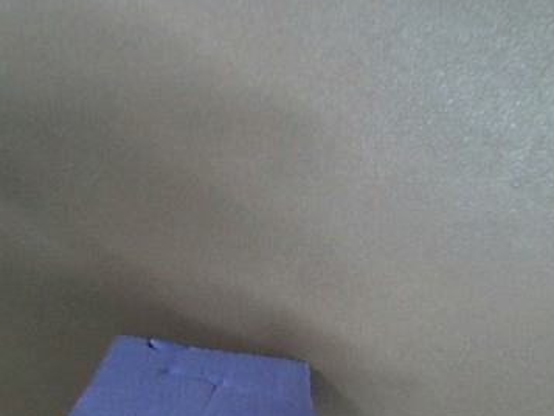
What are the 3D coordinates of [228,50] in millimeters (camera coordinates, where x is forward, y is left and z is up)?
(169, 14, 44)

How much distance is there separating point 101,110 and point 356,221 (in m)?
0.080

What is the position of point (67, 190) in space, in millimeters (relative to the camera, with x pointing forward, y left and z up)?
(176, 62, 5)

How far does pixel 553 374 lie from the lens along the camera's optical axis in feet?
0.610

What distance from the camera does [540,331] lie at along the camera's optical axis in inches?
7.21

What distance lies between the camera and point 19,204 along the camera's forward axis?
0.177 metres

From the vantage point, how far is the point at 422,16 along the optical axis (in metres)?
0.167

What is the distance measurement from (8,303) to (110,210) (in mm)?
45

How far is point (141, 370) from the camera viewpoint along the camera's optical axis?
164 mm

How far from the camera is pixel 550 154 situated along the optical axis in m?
0.174

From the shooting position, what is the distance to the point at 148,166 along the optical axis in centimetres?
17.5

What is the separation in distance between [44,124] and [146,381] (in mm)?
79

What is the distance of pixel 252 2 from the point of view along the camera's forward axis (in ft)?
0.547

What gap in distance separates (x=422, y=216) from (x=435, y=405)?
61 mm

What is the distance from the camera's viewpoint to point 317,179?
0.175 m

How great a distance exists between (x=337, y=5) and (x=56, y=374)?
14.0 cm

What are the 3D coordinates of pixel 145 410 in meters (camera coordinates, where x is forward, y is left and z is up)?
(0.145, 0.033, -0.050)

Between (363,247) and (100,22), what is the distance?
0.324 ft
